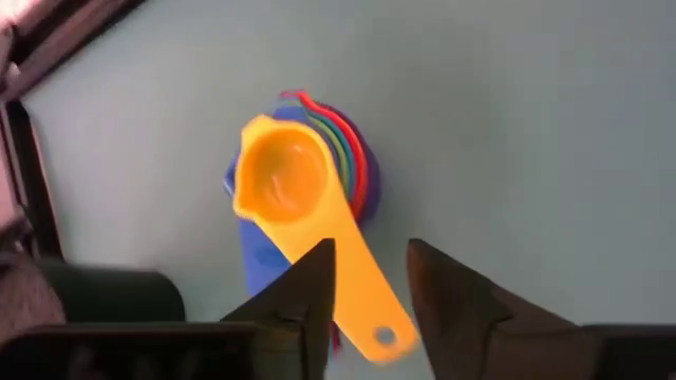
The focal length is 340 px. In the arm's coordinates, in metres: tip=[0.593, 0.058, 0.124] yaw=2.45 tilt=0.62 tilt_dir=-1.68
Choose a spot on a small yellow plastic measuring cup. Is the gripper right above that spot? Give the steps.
Small yellow plastic measuring cup: at (289, 194)
Going straight down, the gripper lands at: (425, 251)
Offset right in the image ≈ -0.055 m
Offset up in the image ≈ 0.029 m
Image right, in the arm's axes = (cos(yaw), sin(yaw)) = (cos(2.45), sin(2.45)) = (-0.770, 0.638)
Image up, in the arm's axes = (-sin(yaw), cos(yaw)) = (-0.638, -0.770)
Move = offset right × image right + offset up × image up = -0.055 × (-0.770, 0.638) + 0.029 × (-0.638, -0.770) = (0.024, -0.057) m
New position = tip + move = (0.593, 0.058) + (0.024, -0.057) = (0.617, 0.001) m
Length of the move = √(0.024² + (-0.057)²) = 0.062 m
Lined up (within 0.02 m)? 0.062 ≥ 0.02, so no
